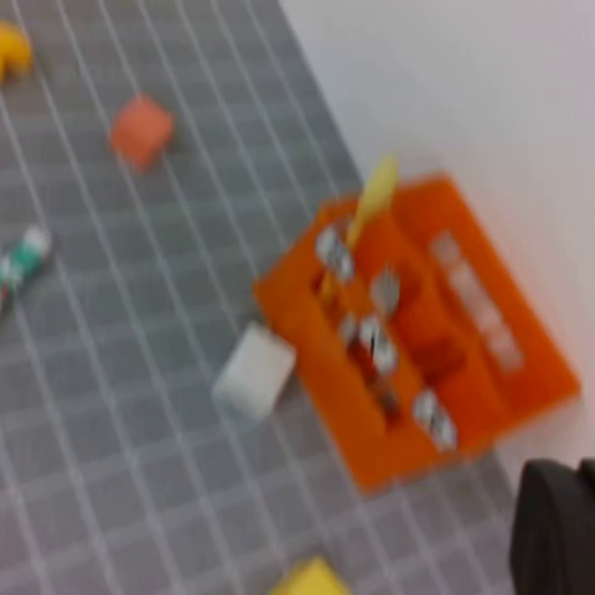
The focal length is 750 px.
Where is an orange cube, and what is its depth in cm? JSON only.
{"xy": [143, 127], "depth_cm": 61.8}
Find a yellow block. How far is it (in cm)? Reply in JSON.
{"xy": [310, 577], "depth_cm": 52.0}
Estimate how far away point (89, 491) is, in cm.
50.4
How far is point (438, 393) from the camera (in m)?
0.568
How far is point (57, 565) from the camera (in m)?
0.481
